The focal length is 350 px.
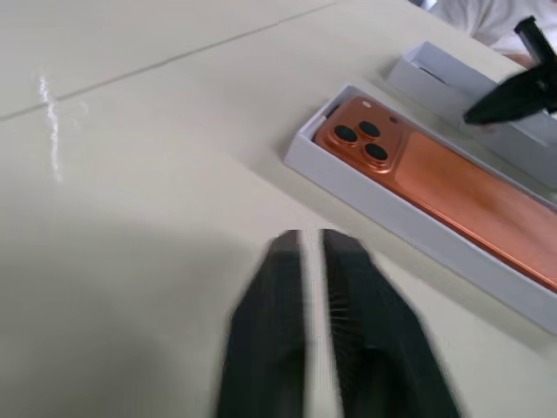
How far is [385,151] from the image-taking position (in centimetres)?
19.3

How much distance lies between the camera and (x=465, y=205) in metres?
0.19

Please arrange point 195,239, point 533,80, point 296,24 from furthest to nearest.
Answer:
point 296,24, point 533,80, point 195,239

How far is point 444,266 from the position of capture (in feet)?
0.60

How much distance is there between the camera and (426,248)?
0.18 m

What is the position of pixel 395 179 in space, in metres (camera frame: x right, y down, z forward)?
(0.061, -0.016, 0.181)

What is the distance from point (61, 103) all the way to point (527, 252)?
0.816ft

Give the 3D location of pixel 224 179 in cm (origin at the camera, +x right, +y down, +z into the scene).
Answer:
(-2.6, -1.5, 16.8)

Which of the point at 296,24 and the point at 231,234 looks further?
the point at 296,24

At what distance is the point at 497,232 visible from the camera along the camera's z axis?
18.2cm

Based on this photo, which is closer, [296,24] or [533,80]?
[533,80]

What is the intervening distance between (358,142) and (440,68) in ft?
0.72

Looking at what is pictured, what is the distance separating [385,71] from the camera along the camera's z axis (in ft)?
1.11

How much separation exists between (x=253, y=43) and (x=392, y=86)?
136 millimetres

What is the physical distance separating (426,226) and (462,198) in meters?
0.04

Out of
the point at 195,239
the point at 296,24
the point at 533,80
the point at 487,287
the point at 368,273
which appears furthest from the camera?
the point at 296,24

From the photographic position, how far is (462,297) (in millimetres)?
172

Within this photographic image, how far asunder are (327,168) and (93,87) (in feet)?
0.43

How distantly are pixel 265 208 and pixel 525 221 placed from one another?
0.509 feet

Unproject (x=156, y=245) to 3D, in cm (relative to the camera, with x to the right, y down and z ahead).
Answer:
(-4.7, 1.3, 13.3)

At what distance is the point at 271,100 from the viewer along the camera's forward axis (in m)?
0.23

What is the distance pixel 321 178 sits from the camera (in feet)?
0.61

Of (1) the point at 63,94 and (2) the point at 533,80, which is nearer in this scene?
(1) the point at 63,94
